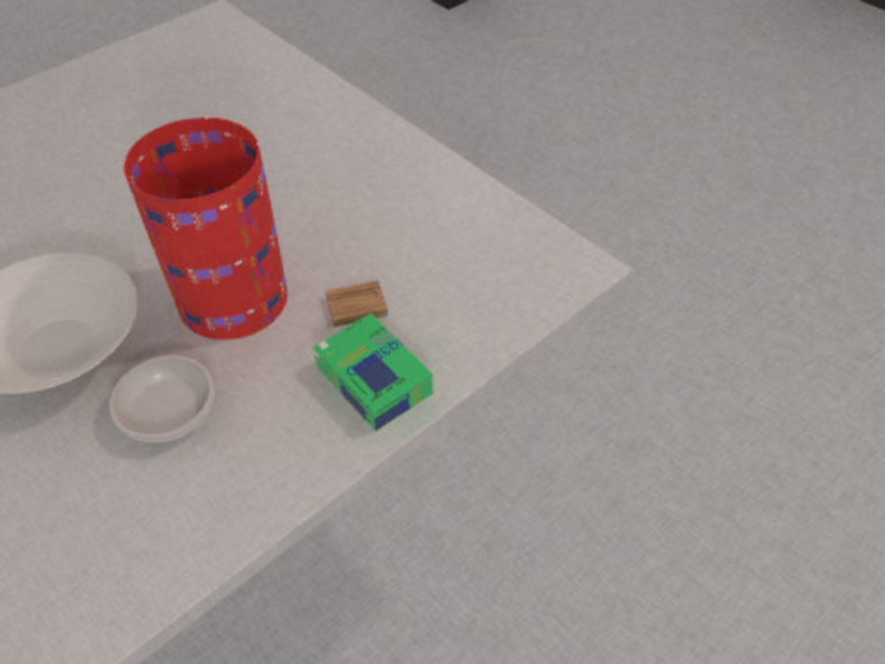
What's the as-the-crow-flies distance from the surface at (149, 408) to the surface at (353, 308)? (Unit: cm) 25.9 centimeters
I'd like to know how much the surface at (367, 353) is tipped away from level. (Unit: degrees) 0 degrees
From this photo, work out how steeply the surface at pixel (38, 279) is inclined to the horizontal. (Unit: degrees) 43 degrees
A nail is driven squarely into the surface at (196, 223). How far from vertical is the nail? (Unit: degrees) 90 degrees
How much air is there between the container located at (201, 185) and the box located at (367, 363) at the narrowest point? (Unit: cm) 9.0 centimeters
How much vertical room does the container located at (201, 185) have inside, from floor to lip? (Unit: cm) 21.5 centimeters
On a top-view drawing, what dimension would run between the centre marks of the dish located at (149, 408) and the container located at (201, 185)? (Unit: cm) 17.4 centimeters
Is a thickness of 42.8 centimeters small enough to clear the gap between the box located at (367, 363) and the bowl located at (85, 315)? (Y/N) N
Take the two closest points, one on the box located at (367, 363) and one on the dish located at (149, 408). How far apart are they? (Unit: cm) 11.5 centimeters
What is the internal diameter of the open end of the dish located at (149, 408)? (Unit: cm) 10.2 centimeters
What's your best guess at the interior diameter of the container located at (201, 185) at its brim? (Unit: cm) 13.6 centimeters
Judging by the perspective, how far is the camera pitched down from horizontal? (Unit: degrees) 49 degrees
